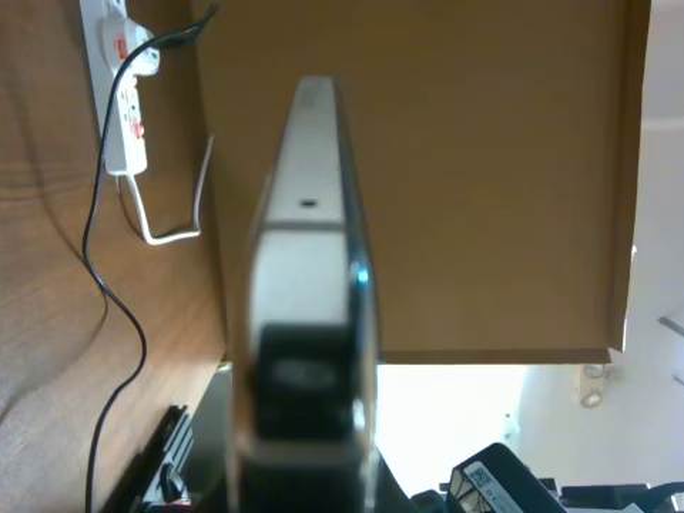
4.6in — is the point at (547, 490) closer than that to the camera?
nope
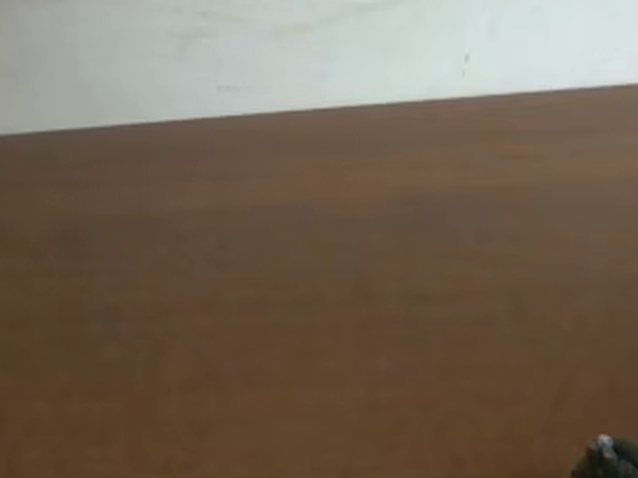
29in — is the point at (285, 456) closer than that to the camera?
yep
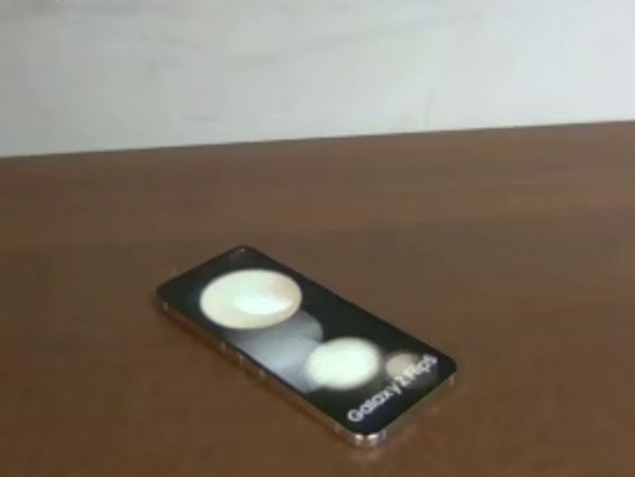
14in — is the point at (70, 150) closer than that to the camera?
nope
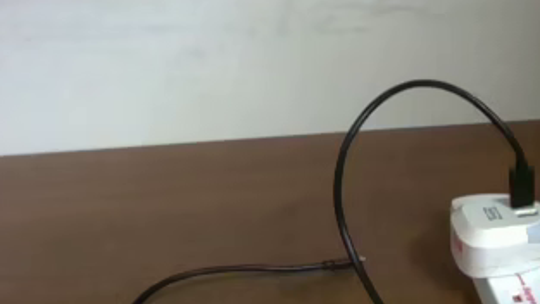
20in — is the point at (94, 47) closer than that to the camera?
nope
